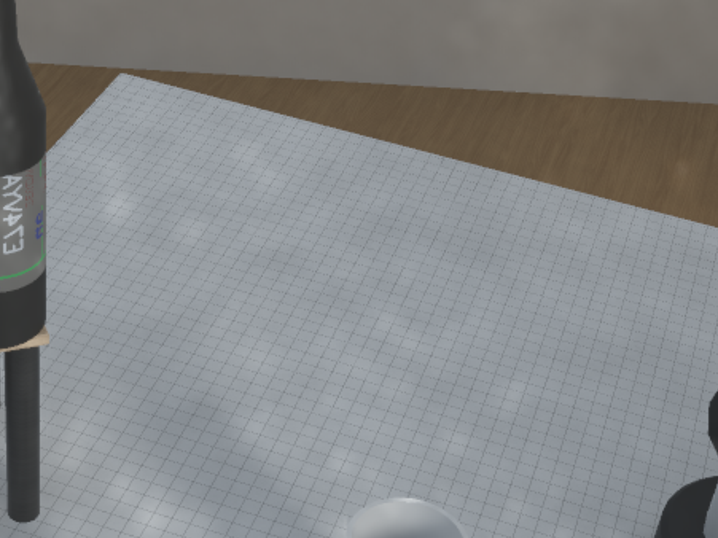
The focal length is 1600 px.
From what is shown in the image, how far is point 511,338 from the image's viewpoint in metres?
1.20

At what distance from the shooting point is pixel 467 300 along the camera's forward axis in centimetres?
123.3

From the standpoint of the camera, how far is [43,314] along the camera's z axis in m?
0.91

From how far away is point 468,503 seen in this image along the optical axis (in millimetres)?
1052

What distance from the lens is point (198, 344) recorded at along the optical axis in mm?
1151
